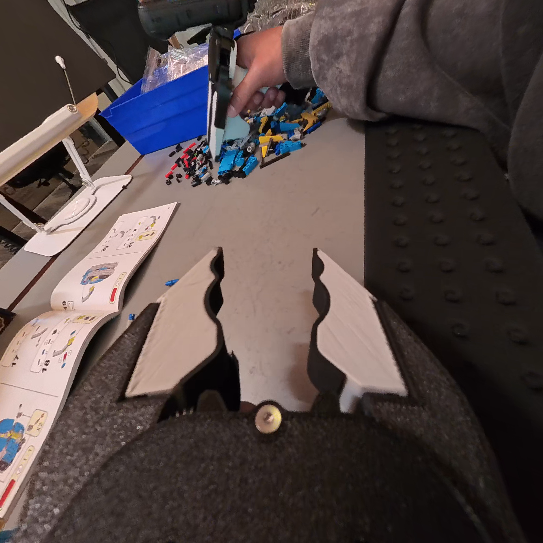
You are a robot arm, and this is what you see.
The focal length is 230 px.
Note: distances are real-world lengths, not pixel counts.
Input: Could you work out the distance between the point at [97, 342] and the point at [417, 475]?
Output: ~0.298 m
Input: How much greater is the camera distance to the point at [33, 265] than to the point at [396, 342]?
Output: ~0.339 m
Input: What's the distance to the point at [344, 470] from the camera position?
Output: ~0.044 m
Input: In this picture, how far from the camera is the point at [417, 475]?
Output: ~0.043 m
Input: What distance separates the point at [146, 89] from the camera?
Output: ~0.505 m
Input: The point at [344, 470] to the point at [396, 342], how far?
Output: ~0.043 m
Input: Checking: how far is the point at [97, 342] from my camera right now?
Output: ~0.246 m
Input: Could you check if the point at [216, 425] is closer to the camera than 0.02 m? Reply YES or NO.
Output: NO
